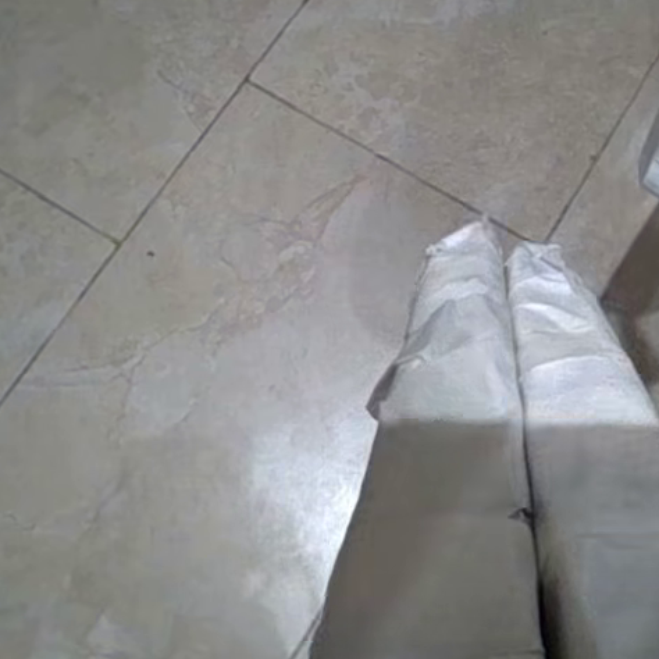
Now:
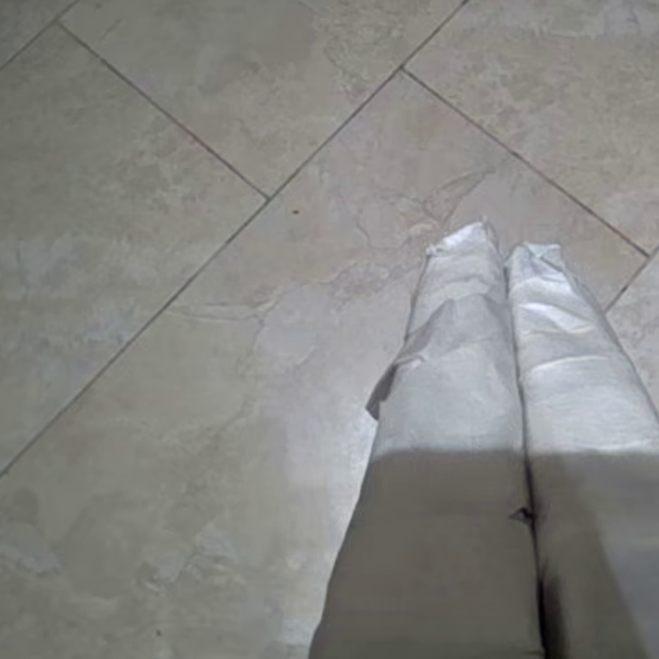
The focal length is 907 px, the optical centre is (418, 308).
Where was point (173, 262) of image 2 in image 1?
[19, 329]
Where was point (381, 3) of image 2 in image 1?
[215, 12]
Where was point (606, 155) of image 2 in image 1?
[480, 145]
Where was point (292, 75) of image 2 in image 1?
[127, 103]
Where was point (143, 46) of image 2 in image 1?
out of view
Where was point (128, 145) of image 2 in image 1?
out of view
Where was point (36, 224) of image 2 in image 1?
out of view
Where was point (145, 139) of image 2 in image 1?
out of view
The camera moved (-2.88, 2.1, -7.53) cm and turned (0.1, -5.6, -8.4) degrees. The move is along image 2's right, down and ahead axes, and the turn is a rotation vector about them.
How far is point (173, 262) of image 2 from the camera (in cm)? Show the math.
In image 1: (19, 329)
Lens distortion: small
With the camera's turn undone = (19, 329) rotated by (-0.1, 5.6, 8.4) degrees = (122, 280)
Parallax in x = 122 − 173 = -51 px
Pixels from centre = 122 − 418 = -296 px
Depth = (focal length × move right − pixels from centre × move ahead) / parallax = (907 × (-2.88) − (-296) × (-7.53)) / (-51) = (-2612.16 − 2228.88) / (-51) = -4841.04 / (-51) = 94.9 cm
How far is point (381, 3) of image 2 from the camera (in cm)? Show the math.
In image 1: (215, 12)
Lens distortion: small
With the camera's turn undone = (215, 12) rotated by (-0.1, 5.6, 8.4) degrees = (350, -2)
Parallax in x = 350 − 381 = -31 px
Pixels from centre = 350 − 418 = -68 px
Depth = (focal length × move right − pixels from centre × move ahead) / parallax = (907 × (-2.88) − (-68) × (-7.53)) / (-31) = (-2612.16 − 512.04) / (-31) = -3124.2 / (-31) = 100.8 cm
